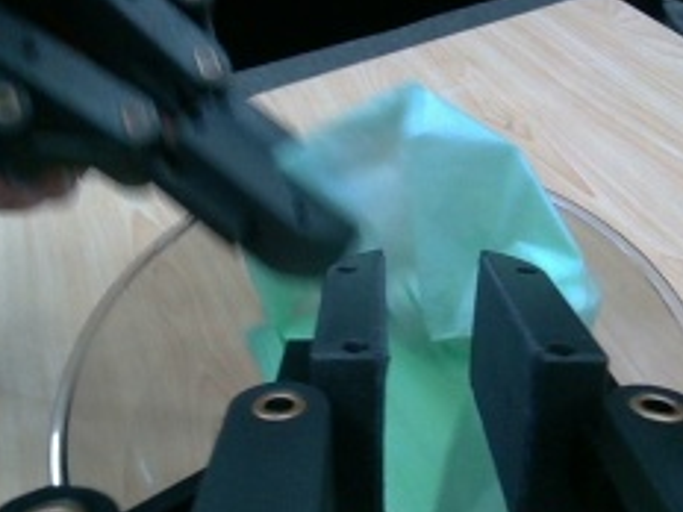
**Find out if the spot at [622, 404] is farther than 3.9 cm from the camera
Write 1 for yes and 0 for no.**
1

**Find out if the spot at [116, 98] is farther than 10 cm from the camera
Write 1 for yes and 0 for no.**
1

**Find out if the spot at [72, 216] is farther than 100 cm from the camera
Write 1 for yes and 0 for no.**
0

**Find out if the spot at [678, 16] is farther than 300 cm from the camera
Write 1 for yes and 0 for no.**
0

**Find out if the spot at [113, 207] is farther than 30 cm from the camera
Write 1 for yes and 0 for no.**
1

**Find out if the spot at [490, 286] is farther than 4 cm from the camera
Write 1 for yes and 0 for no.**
1

